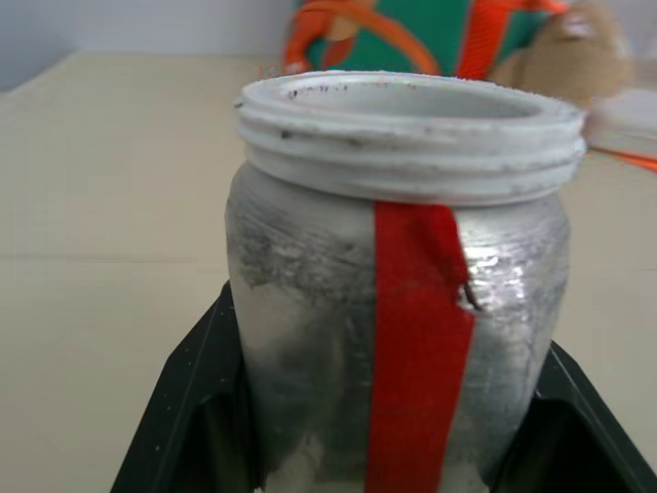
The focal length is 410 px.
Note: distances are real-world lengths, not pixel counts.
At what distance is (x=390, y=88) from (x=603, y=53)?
295 mm

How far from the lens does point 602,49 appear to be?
11.05 inches

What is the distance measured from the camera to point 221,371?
6.1 centimetres

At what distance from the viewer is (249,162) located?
0.060m

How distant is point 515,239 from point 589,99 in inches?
12.10

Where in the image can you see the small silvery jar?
(400, 308)

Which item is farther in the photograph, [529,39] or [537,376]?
[529,39]

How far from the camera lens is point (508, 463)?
0.062m

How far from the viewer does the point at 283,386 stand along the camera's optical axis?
0.057 m

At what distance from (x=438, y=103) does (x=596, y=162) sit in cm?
33.1

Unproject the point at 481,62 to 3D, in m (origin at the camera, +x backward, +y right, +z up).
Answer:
(-0.324, 0.124, 0.150)

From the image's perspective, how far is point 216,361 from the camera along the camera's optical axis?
0.062 m

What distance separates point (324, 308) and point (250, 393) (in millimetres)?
21

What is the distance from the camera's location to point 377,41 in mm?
370

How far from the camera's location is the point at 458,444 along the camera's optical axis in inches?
2.21

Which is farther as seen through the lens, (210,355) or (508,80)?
(508,80)

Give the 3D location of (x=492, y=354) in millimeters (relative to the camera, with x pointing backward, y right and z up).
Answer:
(-54, 22, -14)

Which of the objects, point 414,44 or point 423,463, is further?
point 414,44
